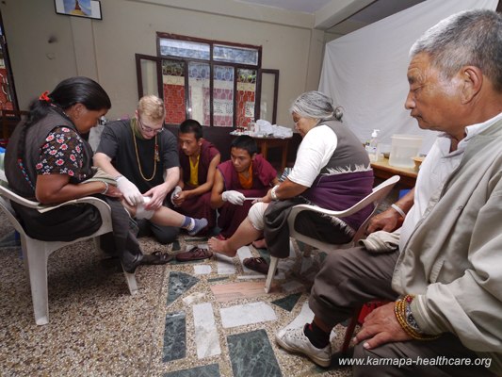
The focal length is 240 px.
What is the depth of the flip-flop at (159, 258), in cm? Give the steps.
Opposite edges: (141, 257), (174, 257)
Actual size ≈ 21.5 cm
Size in the image = 174 - 141 = 33 px
Distance from the camera = focal length * actual size / size in the image = 240 * 21.5 / 33 = 156.4 cm
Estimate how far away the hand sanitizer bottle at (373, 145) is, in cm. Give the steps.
Opposite edges: (373, 129), (372, 162)
Actual size ≈ 29.9 cm
Size in the image = sqrt((373 - 372)^2 + (162 - 129)^2) = 33 px
Distance from the camera = focal length * actual size / size in the image = 240 * 29.9 / 33 = 217.5 cm
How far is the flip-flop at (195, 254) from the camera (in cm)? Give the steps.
Opposite edges: (175, 257), (211, 252)
Actual size ≈ 25.5 cm
Size in the image = sqrt((211 - 175)^2 + (257 - 252)^2) = 36 px
Distance from the camera = focal length * actual size / size in the image = 240 * 25.5 / 36 = 170.0 cm
